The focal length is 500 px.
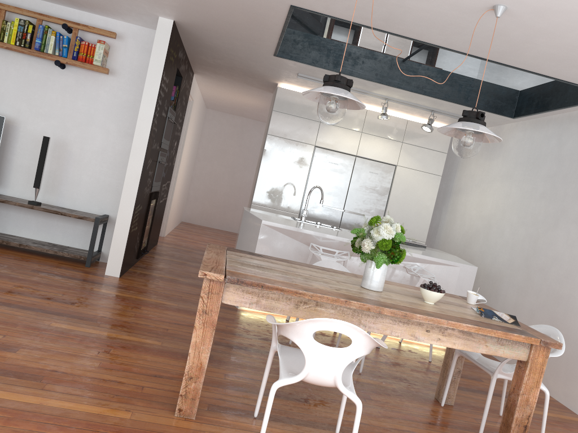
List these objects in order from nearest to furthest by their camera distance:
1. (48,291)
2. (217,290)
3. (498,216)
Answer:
(217,290) < (48,291) < (498,216)

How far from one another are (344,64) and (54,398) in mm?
4126

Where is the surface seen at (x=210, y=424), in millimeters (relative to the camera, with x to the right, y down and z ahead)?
(-381, 1010, 2424)

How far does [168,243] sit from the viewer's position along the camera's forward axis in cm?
751

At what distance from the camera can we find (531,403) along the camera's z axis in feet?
8.64

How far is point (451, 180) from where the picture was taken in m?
6.98

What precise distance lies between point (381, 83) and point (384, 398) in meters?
3.29

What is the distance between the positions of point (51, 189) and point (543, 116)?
5.14 meters

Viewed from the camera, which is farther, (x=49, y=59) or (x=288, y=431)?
(x=49, y=59)

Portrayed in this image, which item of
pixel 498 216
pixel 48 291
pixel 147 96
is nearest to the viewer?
pixel 48 291

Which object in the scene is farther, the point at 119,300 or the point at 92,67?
the point at 92,67

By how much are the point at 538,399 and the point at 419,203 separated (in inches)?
124

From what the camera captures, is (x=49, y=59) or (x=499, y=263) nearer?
(x=49, y=59)

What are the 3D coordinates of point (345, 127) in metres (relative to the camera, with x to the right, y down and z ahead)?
(0.74, -1.15, 6.50)

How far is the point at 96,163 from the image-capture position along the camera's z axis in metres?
5.25

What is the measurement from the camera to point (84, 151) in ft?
17.2

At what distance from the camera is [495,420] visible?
11.0 feet

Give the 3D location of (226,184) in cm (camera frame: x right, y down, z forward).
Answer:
(-136, -70, 1095)

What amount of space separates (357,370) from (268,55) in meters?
3.27

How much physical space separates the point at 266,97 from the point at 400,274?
4.05 m

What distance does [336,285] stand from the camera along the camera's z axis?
2783mm

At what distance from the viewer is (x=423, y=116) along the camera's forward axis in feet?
21.4

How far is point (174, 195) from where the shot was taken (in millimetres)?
8234
